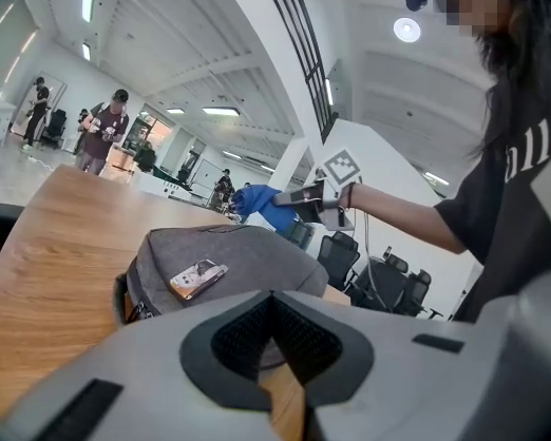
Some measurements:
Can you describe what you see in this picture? I see a grey bag with a small packet on it on a wooden table, a person in dark clothing using a hand-held gripper near something blue, and other people and office chairs in a bright room with a high white ceiling.
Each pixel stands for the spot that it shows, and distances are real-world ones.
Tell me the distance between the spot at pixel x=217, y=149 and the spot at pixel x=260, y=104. 2.94 metres
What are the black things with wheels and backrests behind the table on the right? They are office chairs.
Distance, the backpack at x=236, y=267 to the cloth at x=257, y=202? 0.17 metres
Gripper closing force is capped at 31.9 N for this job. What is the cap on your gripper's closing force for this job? My closing force is capped at 31.9 N.
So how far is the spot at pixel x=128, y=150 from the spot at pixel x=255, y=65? 4.87 metres
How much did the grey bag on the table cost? I can't tell what the bag cost from a photo.
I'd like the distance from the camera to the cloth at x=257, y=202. 0.36 metres
